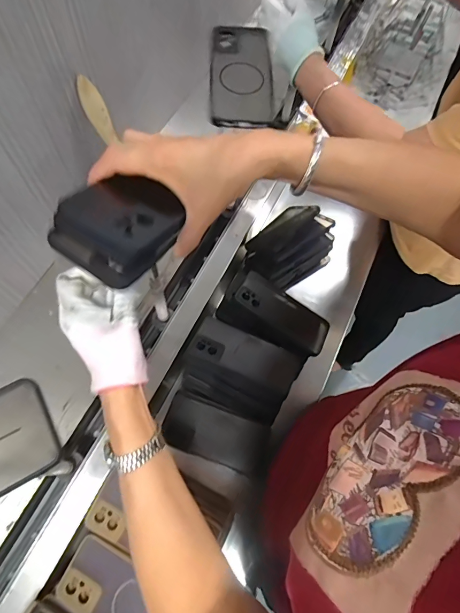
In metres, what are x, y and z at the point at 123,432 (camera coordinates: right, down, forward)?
(-0.093, 0.110, 0.328)

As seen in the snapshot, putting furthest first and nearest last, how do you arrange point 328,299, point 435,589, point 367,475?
point 328,299, point 367,475, point 435,589

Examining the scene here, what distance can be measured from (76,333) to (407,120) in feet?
3.38

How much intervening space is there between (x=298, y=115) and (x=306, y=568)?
837mm

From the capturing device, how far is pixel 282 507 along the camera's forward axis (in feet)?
1.41

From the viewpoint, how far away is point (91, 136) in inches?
23.04

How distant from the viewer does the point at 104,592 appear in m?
0.46

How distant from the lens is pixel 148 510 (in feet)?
1.02

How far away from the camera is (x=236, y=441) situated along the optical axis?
593mm

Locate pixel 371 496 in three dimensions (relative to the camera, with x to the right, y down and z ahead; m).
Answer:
(0.089, 0.120, 0.237)

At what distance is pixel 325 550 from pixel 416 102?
3.620 ft

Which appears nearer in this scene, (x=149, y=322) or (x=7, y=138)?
(x=7, y=138)

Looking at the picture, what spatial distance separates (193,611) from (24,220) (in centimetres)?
52.4

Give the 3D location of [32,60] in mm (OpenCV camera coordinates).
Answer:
(-235, -294, 447)

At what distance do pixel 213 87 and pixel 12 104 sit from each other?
24.1cm

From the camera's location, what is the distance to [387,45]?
999 millimetres

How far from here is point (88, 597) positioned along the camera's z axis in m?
0.46

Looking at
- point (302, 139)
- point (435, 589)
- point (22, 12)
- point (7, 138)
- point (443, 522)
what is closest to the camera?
point (435, 589)

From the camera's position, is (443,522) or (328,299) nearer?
(443,522)

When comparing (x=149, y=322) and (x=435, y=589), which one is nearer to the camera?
(x=435, y=589)

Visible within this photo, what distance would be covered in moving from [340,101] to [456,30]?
2.912 feet

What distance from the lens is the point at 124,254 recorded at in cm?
28.0

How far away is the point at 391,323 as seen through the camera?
1.09 meters
